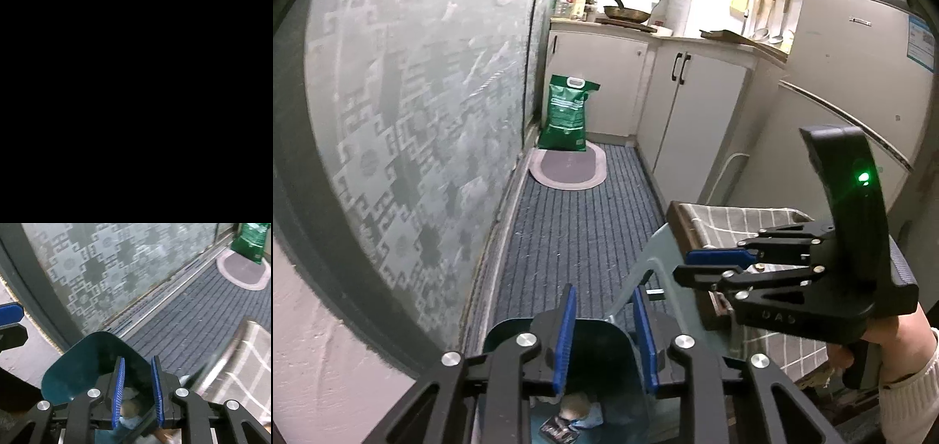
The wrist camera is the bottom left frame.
How far is it from point [166, 406] over to the bin at [83, 359] (m)? Return JSON.
Answer:
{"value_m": 0.385}
How far is it from point [167, 308] over to point [129, 248] (m)? Return JSON.
Answer:
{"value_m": 0.397}
How far is it from point [74, 298] over to point [262, 412] (m)? Return JSON.
Answer:
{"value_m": 0.443}
How far is it from point [113, 424] over to point [74, 289] (m)? Return JSON.
Answer:
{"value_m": 0.382}
Less than 0.3 metres between the lens and the bin at [83, 359]? Return JSON.
Answer:
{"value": false}
